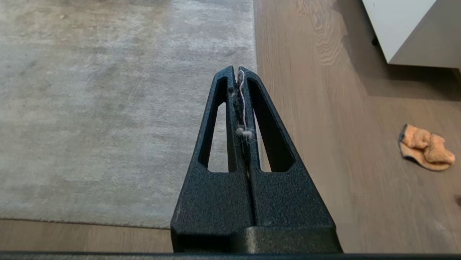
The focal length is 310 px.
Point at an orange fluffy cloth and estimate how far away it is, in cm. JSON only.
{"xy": [420, 143], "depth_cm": 102.1}
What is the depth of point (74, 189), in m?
0.912
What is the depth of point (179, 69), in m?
1.197
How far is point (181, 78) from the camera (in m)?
1.173
